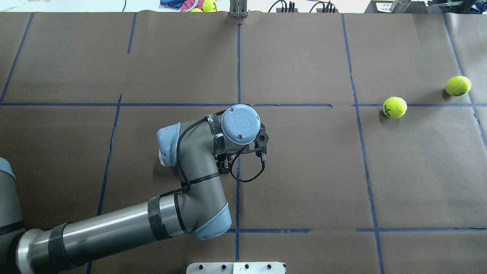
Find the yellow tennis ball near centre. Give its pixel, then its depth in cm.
(393, 107), 83.6 cm
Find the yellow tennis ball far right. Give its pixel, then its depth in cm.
(459, 85), 87.1 cm
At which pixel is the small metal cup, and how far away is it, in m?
(397, 6), 1.080 m
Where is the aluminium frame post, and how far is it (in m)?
(238, 8), 0.992 m
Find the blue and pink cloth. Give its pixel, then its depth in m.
(185, 6), 1.166 m
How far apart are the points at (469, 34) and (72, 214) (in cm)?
151.2
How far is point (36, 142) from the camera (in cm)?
84.6
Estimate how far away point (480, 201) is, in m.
0.791
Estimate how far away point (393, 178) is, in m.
0.815
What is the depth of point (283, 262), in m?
0.723
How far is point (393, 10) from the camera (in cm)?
107.4
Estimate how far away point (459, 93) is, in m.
0.893
